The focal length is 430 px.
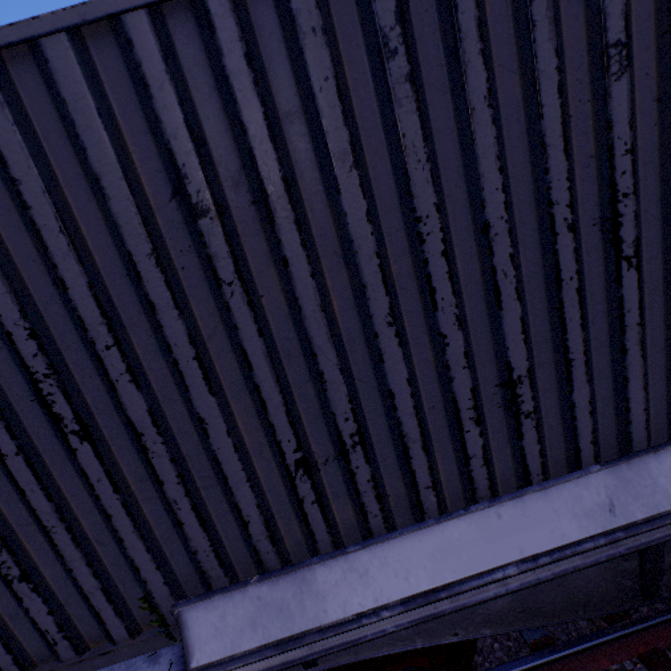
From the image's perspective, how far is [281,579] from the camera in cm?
200

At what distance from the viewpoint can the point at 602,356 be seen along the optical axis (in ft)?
6.79

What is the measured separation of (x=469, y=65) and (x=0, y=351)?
2.13m

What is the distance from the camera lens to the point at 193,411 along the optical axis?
182 cm

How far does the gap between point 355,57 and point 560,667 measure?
3682mm

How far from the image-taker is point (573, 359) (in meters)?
2.01

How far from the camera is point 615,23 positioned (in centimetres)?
172

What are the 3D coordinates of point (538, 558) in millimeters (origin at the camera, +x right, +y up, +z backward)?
(980, -1084, -1997)

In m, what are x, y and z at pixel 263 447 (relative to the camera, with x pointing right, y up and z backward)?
(-0.33, -0.52, -1.93)

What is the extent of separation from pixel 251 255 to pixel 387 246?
56 centimetres

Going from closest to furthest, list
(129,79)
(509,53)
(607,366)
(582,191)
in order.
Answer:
1. (129,79)
2. (509,53)
3. (582,191)
4. (607,366)

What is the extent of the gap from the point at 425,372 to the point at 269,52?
1397 mm

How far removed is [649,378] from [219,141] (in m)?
2.25

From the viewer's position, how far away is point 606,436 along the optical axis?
2175mm

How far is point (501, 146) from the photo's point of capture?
178 centimetres

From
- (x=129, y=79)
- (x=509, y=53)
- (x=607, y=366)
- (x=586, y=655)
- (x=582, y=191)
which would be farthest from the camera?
(x=586, y=655)

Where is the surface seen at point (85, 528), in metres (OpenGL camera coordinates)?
(-1.17, -0.90, -1.89)

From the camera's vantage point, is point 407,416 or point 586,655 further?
point 586,655

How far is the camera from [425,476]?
6.70 feet

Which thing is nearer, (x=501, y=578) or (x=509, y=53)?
(x=509, y=53)

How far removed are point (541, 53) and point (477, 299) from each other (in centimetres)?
93

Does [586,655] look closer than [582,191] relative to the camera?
No

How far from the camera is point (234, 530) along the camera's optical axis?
6.55ft
